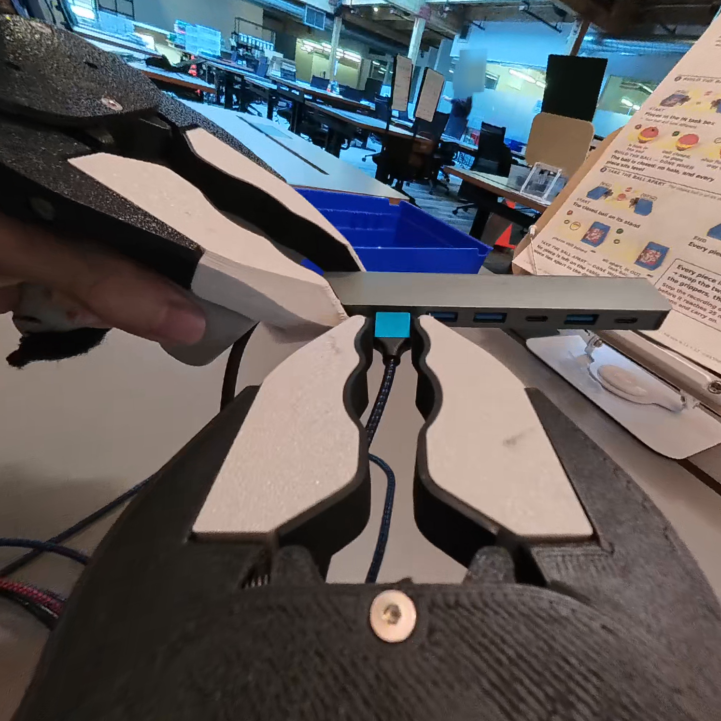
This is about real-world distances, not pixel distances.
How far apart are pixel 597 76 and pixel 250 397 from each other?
210.0cm

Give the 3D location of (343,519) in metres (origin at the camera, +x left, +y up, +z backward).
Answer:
(0.002, -0.029, -0.073)

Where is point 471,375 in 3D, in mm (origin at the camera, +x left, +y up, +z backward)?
(-29, -3, -96)

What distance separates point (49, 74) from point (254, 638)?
161mm

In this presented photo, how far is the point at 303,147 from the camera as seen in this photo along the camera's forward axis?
4.130 ft

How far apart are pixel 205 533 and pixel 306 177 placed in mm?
938

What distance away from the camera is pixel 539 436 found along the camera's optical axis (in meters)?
0.079

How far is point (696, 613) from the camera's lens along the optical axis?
5.2cm

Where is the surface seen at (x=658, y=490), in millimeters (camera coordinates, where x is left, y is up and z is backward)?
(-276, -118, -340)

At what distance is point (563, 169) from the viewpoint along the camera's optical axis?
1758mm

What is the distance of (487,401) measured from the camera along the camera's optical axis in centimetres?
8.9

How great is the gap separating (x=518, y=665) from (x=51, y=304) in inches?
7.12

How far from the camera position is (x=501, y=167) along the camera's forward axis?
13.410ft

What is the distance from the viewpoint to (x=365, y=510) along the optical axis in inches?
3.11

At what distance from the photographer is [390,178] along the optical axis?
3.815 meters

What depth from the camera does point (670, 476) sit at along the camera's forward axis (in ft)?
1.174
